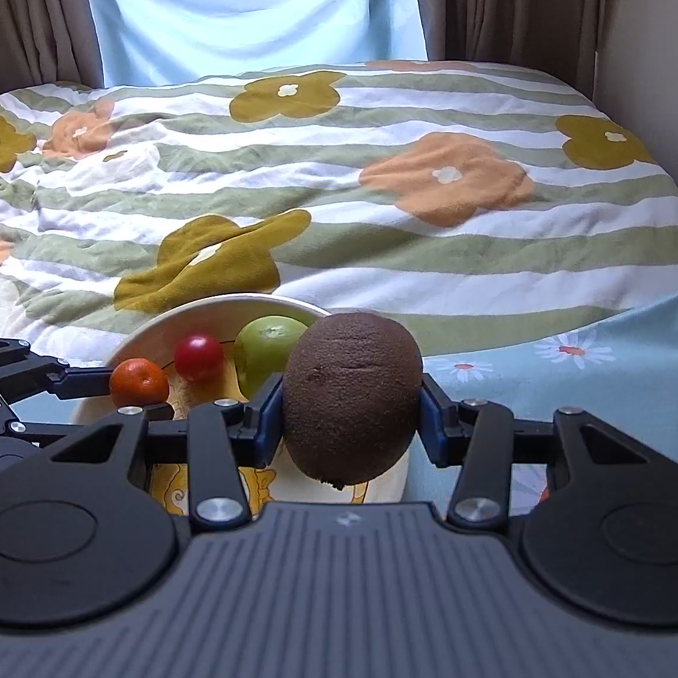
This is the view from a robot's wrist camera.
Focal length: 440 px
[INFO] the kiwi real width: 3.8 centimeters
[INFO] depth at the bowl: 27.8 centimeters
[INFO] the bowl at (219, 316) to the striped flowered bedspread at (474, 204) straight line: 48.7 centimeters
